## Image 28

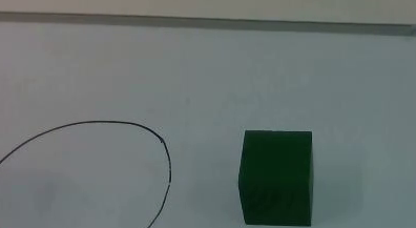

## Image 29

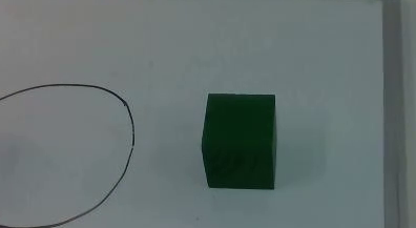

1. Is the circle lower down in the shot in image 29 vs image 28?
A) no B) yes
A
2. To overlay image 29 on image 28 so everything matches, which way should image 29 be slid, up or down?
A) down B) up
A
